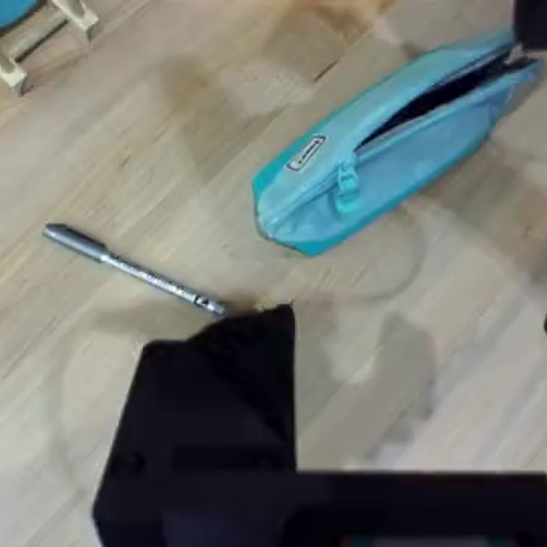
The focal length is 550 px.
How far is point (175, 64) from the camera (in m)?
0.435
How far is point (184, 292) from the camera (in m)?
0.403
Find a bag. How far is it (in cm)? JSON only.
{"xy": [417, 122], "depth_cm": 34.8}
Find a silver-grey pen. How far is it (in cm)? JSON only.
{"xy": [82, 243], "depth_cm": 39.6}
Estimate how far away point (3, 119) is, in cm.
41.1
